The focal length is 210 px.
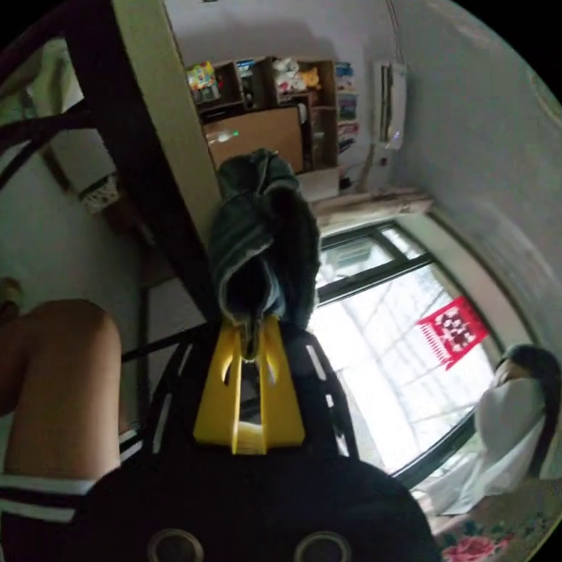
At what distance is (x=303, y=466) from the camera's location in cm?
4.0

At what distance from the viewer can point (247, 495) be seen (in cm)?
3.1

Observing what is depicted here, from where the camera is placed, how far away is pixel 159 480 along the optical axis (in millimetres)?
30

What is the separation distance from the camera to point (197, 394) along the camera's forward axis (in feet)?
0.213

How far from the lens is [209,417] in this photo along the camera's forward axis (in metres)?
0.057

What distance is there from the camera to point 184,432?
5.0cm

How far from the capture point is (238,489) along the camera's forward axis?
3.3 centimetres

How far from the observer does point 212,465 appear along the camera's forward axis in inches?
1.48

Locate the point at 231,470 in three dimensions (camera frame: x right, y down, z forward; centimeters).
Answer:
(-1.2, 4.9, 3.7)

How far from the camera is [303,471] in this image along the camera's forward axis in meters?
0.039
